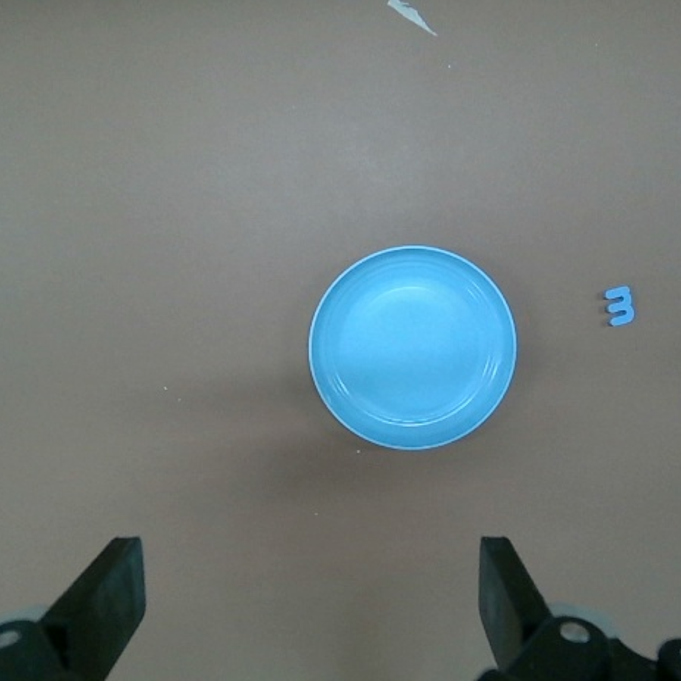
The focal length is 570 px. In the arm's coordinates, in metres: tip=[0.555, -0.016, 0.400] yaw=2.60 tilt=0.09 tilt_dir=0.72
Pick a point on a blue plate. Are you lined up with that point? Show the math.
Blue plate: at (414, 339)
Going straight down, the gripper lands at: (349, 328)
Gap right in the image: about 0.064 m
Gap up in the image: about -0.011 m
Image right, in the arm's axes = (cos(yaw), sin(yaw)) = (cos(2.60), sin(2.60)) = (-0.857, 0.516)
Image up, in the arm's axes = (-sin(yaw), cos(yaw)) = (-0.516, -0.857)
Move = gap right * image right + gap up * image up = 0.064 * (-0.857, 0.516) + (-0.011) * (-0.516, -0.857) = (-0.049, 0.042) m
Target = tip + move = (0.555, -0.016) + (-0.049, 0.042) = (0.506, 0.026) m
Length of the move = sqrt((-0.049)^2 + 0.042^2) = 0.065 m
Lined up (within 0.02 m)? 0.065 >= 0.02, so no
